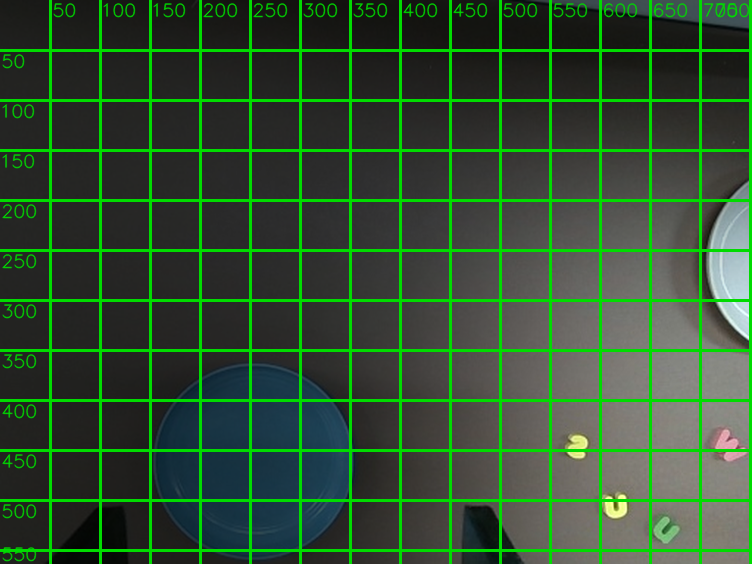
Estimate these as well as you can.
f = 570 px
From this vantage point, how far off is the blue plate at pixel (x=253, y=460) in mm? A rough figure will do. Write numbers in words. Five hundred eighty-five millimetres.
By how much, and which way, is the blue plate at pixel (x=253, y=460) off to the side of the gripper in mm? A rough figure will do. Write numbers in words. Left seventy-one millimetres.
